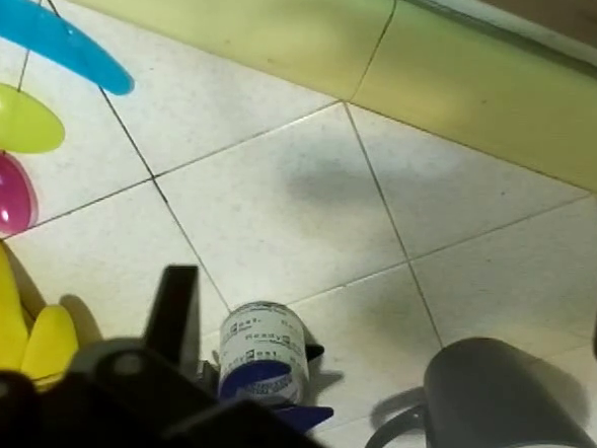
Seen from the camera, the printed cylinder at pixel (262, 343) lies at a depth of 0.409 m.
Of point (80, 28) and point (411, 175), the one with the larger depth is point (411, 175).
Weighing point (291, 158) against point (385, 315) for camera distance, the nearer is point (291, 158).
From the viewpoint of this photo, point (177, 206) is 0.403 m away.
Point (385, 315) and the printed cylinder at pixel (262, 343) sit about 0.086 m from each other.
Of point (232, 58) and point (329, 266), the one nearer the lens is point (232, 58).
